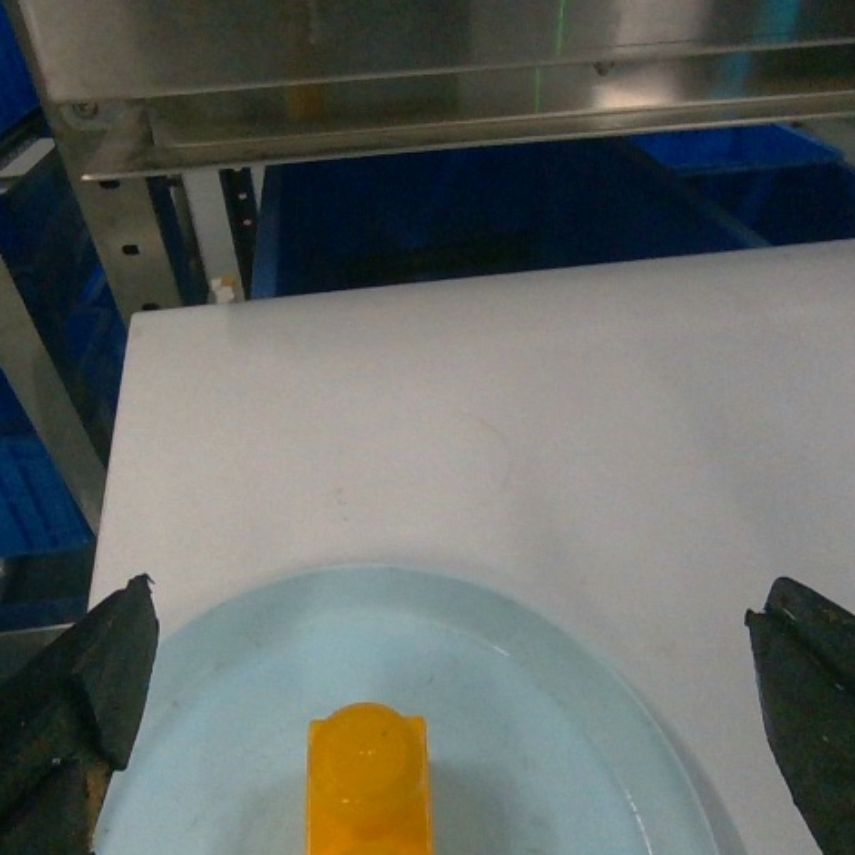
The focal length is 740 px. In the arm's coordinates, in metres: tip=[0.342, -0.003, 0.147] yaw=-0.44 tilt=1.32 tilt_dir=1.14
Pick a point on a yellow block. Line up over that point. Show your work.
Yellow block: at (369, 796)
Where the gripper would land: (445, 842)
Offset right in the picture ≈ -0.017 m
Offset up in the picture ≈ 0.008 m
Picture right, in the arm's axes = (cos(yaw), sin(yaw)) = (cos(-0.44), sin(-0.44)) = (0.905, -0.426)
Picture up, in the arm's axes = (-sin(yaw), cos(yaw)) = (0.426, 0.905)
Move = offset right · picture right + offset up · picture up = -0.017 · (0.905, -0.426) + 0.008 · (0.426, 0.905) = (-0.012, 0.014) m
Goal = tip + move = (0.342, -0.003) + (-0.012, 0.014) = (0.330, 0.011) m
Length of the move = √((-0.012)² + 0.014²) = 0.018 m
Already lined up (within 0.02 m)? 0.018 < 0.02, so yes
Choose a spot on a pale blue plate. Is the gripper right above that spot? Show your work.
Pale blue plate: at (589, 663)
Where the gripper would land: (445, 842)
Offset right in the picture ≈ 0.050 m
Offset up in the picture ≈ 0.061 m
Picture right, in the arm's axes = (cos(yaw), sin(yaw)) = (cos(-0.44), sin(-0.44)) = (0.905, -0.426)
Picture up, in the arm's axes = (-sin(yaw), cos(yaw)) = (0.426, 0.905)
Move = offset right · picture right + offset up · picture up = 0.050 · (0.905, -0.426) + 0.061 · (0.426, 0.905) = (0.071, 0.034) m
Goal = tip + move = (0.342, -0.003) + (0.071, 0.034) = (0.413, 0.031) m
Length of the move = √(0.071² + 0.034²) = 0.079 m
Lined up (within 0.02 m)? 0.079 ≥ 0.02, so no
